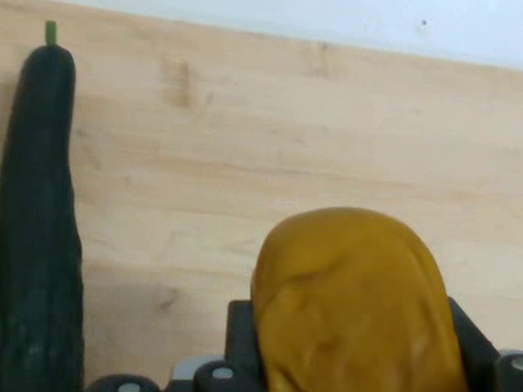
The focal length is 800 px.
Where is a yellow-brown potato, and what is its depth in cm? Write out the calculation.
Position in the image: (351, 310)
Edges: (262, 362), (451, 323)
Span in pixels = √((451 − 262)² + (362 − 323)²) = 193 px
Real span ≈ 3.9 cm
Distance from the camera = focal length × real span ÷ span in pixels = 800 × 3.9 ÷ 193 = 16.2 cm
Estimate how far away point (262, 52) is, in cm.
35.9
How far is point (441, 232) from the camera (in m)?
0.336
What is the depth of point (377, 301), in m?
0.164
